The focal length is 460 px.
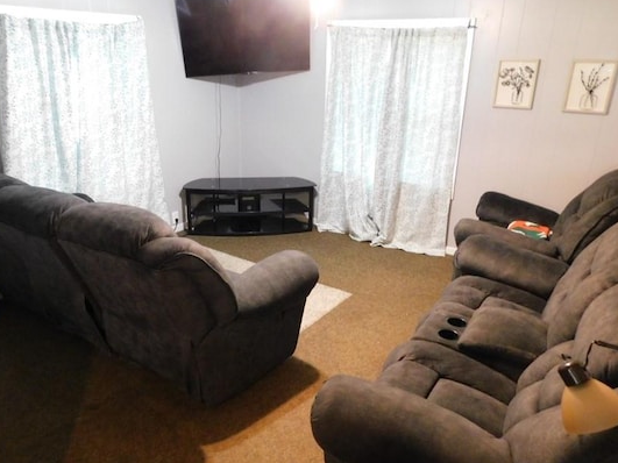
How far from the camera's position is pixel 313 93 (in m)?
4.53

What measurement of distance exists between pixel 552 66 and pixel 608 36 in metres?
0.35

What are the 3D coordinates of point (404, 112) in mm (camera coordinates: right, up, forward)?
(806, 1010, 4030)

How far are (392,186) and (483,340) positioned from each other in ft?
8.19

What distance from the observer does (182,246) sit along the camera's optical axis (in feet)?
5.40

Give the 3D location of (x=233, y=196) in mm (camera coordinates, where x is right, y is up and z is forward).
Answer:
(-743, 345, 4516)

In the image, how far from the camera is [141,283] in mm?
1785

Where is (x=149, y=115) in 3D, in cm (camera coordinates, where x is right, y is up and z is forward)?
(-136, 98, 392)

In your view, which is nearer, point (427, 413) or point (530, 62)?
point (427, 413)

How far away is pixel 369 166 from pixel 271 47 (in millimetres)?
1414

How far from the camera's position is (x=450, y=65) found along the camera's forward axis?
3.75 meters

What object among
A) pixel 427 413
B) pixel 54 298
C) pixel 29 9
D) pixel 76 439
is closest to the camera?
pixel 427 413

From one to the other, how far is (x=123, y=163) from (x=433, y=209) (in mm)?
2679

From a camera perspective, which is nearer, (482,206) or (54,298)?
(54,298)

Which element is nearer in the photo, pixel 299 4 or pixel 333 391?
pixel 333 391

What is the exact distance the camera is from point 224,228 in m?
4.62

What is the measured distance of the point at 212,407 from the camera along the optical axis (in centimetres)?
216

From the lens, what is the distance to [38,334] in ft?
9.05

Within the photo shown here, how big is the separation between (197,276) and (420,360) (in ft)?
3.09

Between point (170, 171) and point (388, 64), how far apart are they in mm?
2188

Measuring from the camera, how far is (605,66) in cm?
322

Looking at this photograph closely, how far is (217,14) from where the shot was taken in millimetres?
4118

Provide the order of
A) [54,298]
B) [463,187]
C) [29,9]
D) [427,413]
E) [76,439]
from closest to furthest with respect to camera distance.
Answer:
[427,413] → [76,439] → [54,298] → [29,9] → [463,187]
